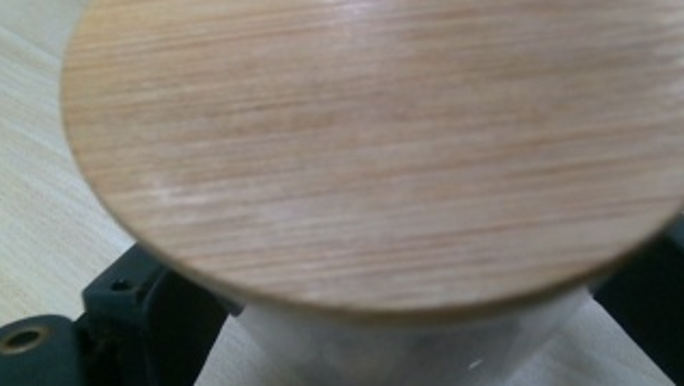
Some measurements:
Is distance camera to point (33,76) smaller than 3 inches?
No

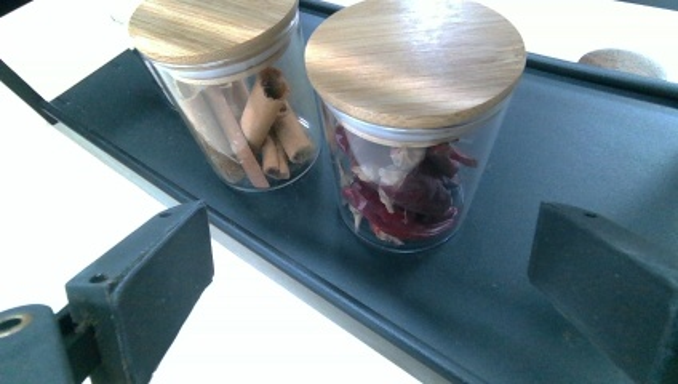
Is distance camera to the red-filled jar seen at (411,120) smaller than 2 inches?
No

